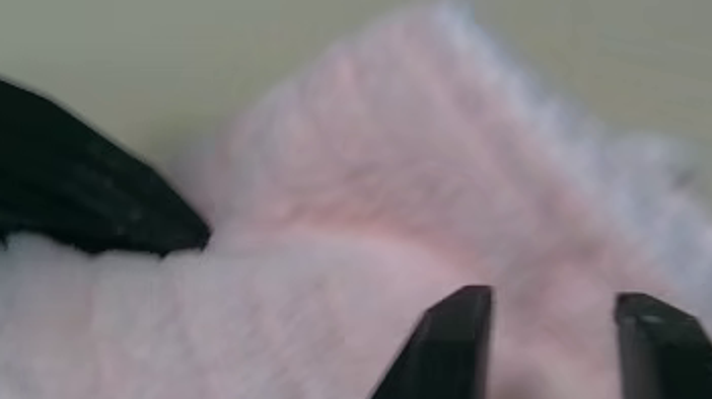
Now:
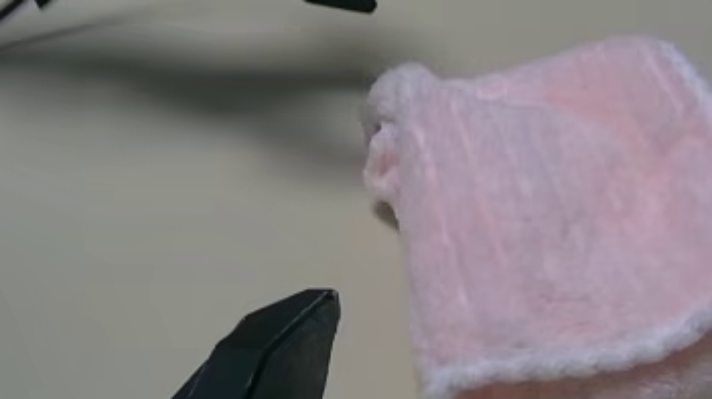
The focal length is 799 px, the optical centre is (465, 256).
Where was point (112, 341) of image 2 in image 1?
out of view
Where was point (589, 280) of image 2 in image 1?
out of view
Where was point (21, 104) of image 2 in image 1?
out of view
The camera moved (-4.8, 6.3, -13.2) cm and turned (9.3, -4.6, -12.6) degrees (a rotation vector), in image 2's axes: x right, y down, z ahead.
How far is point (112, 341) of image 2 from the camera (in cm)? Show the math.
Match in image 1: out of view, so can't triangulate
Depth by eye ≈ 22.8 cm
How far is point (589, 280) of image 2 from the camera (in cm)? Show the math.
Match in image 1: out of view, so can't triangulate
Depth by eye ≈ 23.4 cm
